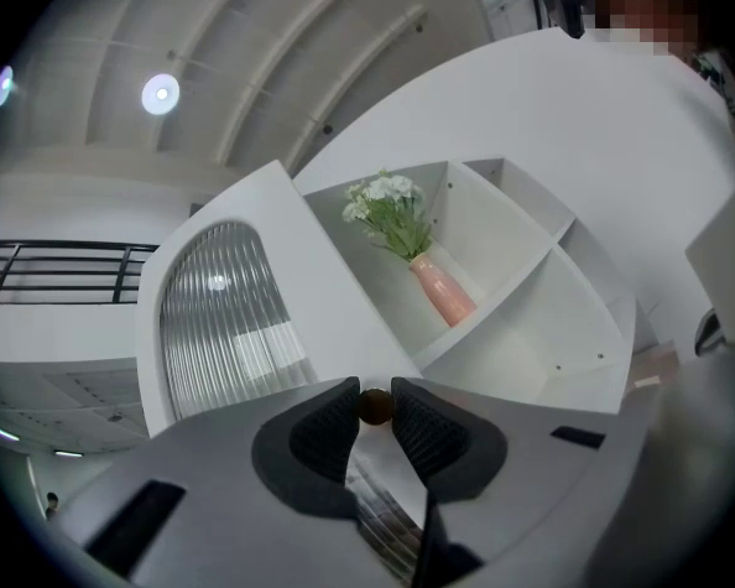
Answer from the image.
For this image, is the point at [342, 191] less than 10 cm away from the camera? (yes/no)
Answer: no
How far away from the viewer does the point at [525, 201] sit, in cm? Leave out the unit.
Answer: 47.1
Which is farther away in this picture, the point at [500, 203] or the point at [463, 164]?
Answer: point at [463, 164]
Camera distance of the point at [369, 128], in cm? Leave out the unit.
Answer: 99.4
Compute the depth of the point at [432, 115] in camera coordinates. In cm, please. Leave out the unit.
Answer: 68.5
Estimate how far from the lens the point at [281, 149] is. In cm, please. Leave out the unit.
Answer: 277.8
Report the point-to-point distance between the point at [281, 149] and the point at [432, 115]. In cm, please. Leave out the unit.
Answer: 338.7
